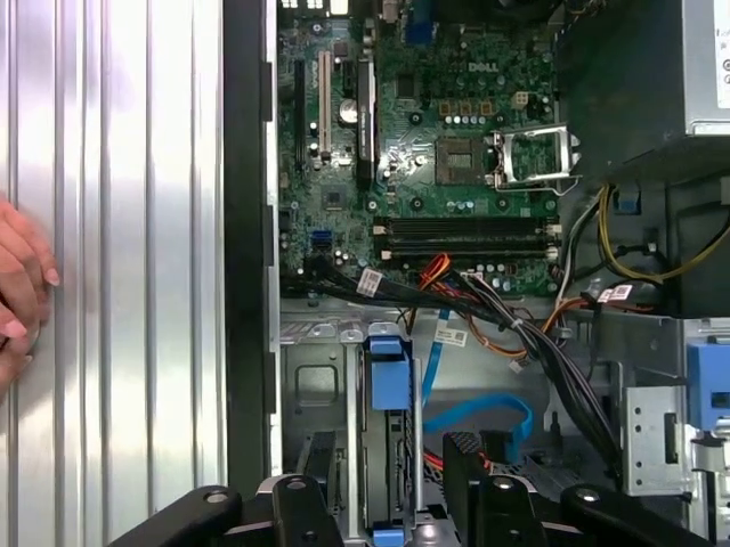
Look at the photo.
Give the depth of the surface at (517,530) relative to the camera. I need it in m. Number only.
0.092
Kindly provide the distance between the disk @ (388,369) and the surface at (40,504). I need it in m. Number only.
0.359
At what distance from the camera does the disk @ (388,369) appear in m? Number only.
0.248
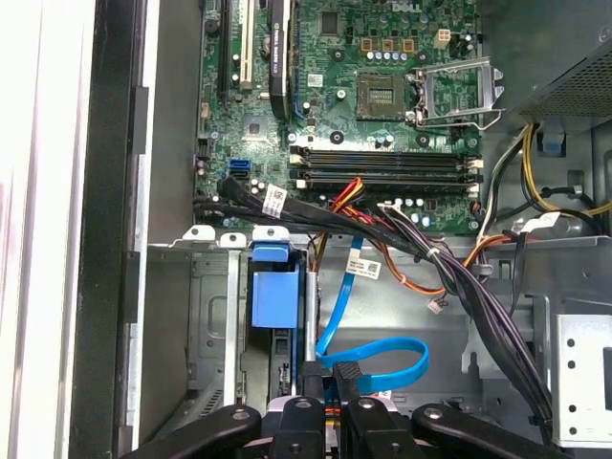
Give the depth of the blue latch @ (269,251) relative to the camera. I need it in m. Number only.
0.176
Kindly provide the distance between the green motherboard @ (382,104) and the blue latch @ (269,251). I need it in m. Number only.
0.211
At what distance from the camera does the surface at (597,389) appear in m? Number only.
0.174
